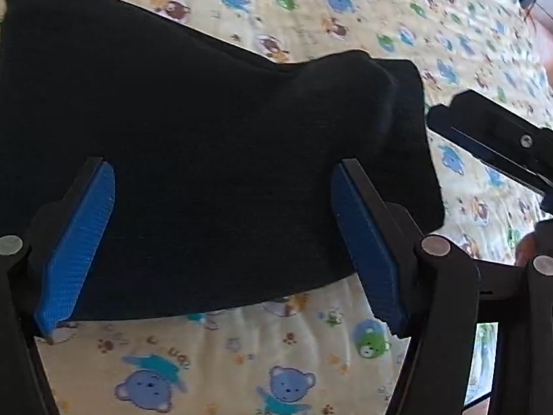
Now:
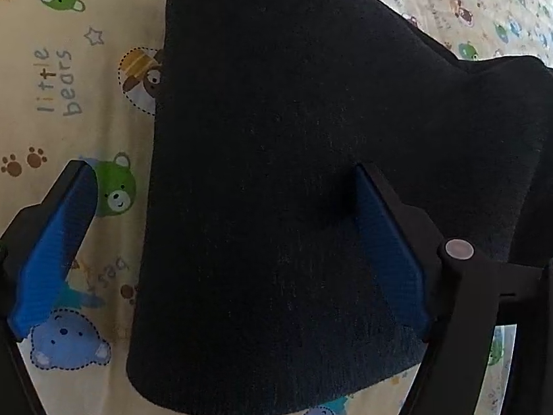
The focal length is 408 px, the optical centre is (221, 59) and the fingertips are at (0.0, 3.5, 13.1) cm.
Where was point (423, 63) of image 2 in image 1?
[211, 68]
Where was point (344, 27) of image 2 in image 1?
[125, 48]
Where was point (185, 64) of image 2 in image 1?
[2, 87]
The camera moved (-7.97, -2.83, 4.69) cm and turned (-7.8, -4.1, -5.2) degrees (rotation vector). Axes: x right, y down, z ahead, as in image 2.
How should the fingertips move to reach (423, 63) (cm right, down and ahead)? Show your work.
In image 1: (211, 68)
Lens distortion: too large to triangulate
Depth by eye ≈ 15.0 cm
Right of the camera ≈ 8.1 cm
Down from the camera ≈ 0.1 cm
Offset = (right, down, depth) - fingertips = (8.1, 0.1, 15.0) - (0.0, 3.5, 13.1) = (8.1, -3.4, 1.9) cm
Between the fingers? no
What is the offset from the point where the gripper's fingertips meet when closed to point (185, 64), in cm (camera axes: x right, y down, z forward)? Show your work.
In image 1: (2, 87)
Lens distortion: too large to triangulate
Depth by eye ≈ 12.3 cm
Right of the camera = (x - centre x) * depth / focal length = (185 - 221) * 12.3 / 408 = -1.1 cm
Down from the camera = (y - centre y) * depth / focal length = (64 - 59) * 12.3 / 408 = 0.2 cm
Offset = (right, down, depth) - fingertips = (-1.1, 0.2, 12.3) - (0.0, 3.5, 13.1) = (-1.1, -3.3, -0.8) cm
Between the fingers? no
